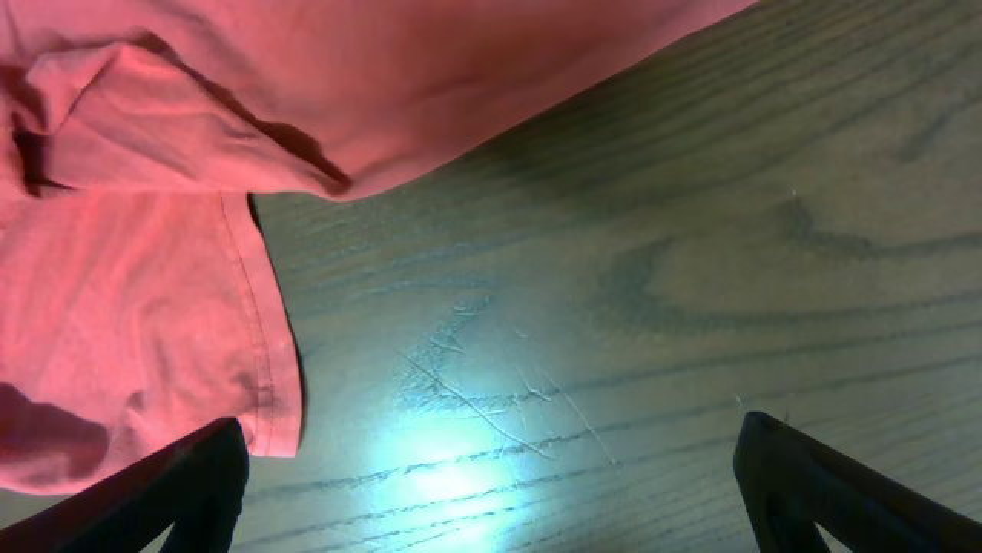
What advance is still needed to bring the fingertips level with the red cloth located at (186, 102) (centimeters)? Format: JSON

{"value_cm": 14.9}

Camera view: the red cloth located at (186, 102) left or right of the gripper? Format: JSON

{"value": "left"}

